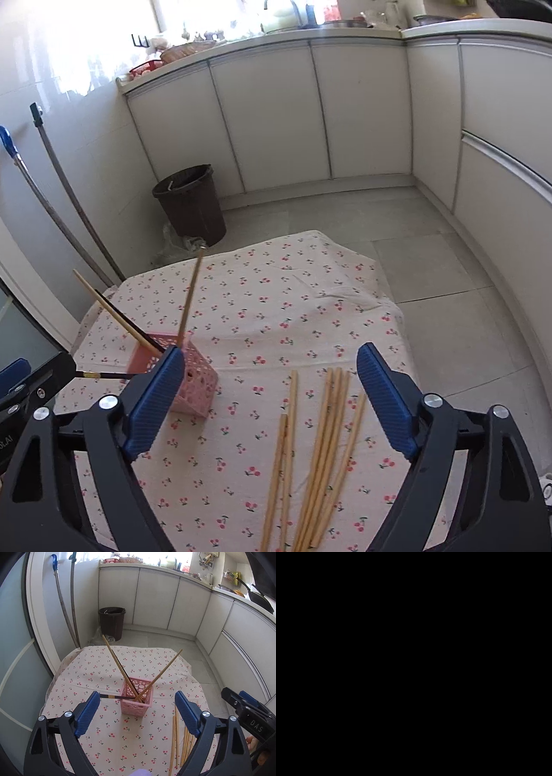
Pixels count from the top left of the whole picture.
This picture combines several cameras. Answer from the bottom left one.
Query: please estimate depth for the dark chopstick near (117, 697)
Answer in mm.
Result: 209 mm.
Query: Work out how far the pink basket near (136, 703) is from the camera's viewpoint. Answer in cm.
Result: 22.4 cm.
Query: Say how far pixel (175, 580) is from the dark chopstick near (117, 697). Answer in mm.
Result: 1123 mm.
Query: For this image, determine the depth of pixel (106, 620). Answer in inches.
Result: 32.6 in.
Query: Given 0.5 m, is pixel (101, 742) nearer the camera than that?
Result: Yes.
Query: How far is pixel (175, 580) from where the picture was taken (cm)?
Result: 75.1 cm.
